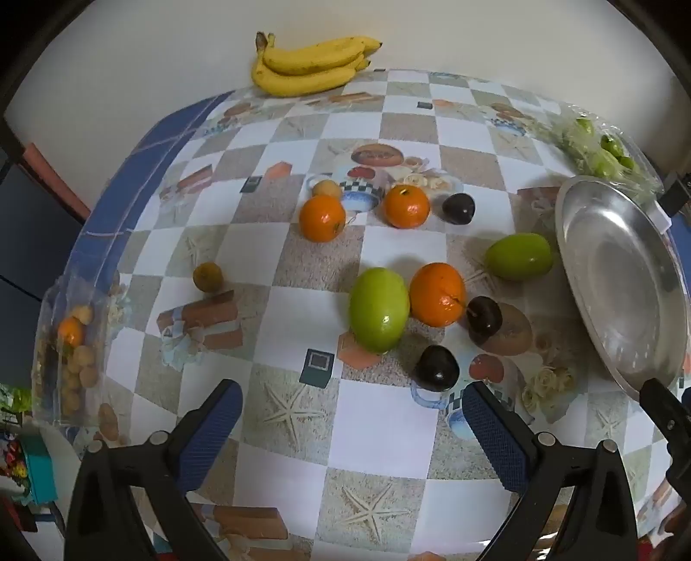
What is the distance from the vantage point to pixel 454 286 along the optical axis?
0.151 m

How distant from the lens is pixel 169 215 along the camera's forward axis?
25.9cm

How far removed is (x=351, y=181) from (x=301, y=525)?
0.958 feet

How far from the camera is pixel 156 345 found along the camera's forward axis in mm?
200

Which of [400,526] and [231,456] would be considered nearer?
[400,526]

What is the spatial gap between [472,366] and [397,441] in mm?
71

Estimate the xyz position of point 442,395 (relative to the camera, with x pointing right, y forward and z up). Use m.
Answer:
(0.061, 0.161, -0.061)

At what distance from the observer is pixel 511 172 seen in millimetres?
220

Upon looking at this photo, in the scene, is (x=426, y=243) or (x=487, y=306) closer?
(x=487, y=306)

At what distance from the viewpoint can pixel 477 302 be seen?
16.3 cm

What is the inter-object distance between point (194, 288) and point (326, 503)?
0.209 metres

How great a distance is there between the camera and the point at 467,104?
0.270 m

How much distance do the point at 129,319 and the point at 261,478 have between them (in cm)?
21.7

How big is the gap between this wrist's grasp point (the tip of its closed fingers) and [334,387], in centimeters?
4.7

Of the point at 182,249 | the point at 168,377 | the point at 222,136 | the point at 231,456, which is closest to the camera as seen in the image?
the point at 231,456

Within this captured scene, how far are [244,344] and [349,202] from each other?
0.492 ft

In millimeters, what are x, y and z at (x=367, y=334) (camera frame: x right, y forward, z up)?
(10, 155, -18)

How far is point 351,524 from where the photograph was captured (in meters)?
0.135

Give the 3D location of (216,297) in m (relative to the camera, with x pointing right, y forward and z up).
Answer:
(-0.116, 0.209, 0.006)

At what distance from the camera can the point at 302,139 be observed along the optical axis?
0.877 ft

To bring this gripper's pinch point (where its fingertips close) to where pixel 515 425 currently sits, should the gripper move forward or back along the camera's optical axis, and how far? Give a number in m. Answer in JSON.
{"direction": "back", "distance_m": 0.059}

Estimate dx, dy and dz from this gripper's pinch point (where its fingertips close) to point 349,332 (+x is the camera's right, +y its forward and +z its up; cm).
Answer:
(-0.1, 5.4, 1.4)

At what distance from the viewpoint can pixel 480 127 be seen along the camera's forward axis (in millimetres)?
249

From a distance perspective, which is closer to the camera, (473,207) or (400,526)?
(400,526)

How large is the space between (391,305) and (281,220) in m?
0.138

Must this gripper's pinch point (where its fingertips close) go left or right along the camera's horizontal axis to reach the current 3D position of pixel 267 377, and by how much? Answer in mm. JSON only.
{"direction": "left", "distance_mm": 59}

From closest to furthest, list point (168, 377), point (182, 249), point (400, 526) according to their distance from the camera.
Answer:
point (400, 526) → point (168, 377) → point (182, 249)
